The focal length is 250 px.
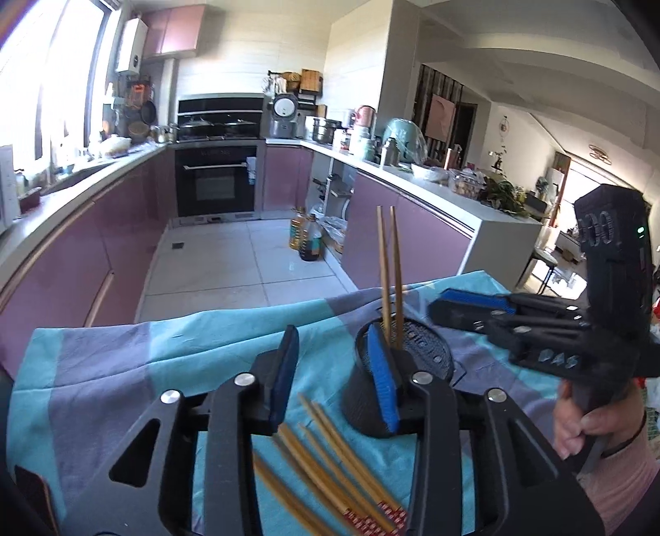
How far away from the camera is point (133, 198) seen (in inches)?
42.12

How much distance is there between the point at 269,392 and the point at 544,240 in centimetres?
487.5

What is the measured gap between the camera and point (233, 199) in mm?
2151

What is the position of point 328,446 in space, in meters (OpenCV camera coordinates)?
(-0.002, 0.166, 0.190)

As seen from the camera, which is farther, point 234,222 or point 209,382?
point 234,222

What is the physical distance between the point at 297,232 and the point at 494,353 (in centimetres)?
168.1

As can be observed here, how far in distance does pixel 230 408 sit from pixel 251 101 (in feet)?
8.784

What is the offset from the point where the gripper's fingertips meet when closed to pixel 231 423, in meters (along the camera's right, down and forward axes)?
(-0.030, 0.013, -0.069)

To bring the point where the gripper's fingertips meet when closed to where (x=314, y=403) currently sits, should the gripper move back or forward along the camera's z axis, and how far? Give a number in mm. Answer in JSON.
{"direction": "forward", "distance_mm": 99}

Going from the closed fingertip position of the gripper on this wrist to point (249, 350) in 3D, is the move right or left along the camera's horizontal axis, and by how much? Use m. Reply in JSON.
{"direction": "left", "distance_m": 0.092}

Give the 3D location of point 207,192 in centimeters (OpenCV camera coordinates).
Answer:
(-110.1, -65.2, 201.2)

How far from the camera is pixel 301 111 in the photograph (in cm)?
229.2

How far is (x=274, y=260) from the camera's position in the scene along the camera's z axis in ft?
5.884

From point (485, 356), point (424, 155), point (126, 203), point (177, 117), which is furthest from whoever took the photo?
point (177, 117)

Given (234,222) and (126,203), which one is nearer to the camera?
(126,203)

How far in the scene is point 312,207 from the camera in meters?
2.063

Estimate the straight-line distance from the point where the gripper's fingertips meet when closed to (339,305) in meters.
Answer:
0.231

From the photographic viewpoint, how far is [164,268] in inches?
59.04

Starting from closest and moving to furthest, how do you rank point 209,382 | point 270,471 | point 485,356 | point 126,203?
point 270,471
point 209,382
point 485,356
point 126,203

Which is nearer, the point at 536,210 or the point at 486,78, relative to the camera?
the point at 536,210

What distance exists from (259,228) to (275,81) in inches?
61.09

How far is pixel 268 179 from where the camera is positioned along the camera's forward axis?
85.41 inches

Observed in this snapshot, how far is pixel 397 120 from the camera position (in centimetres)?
145.0

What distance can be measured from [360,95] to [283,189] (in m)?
1.103

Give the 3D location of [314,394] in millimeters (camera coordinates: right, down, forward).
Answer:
(-17, 134, 239)

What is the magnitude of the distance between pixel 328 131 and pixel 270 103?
857 millimetres

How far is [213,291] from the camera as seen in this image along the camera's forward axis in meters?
1.404
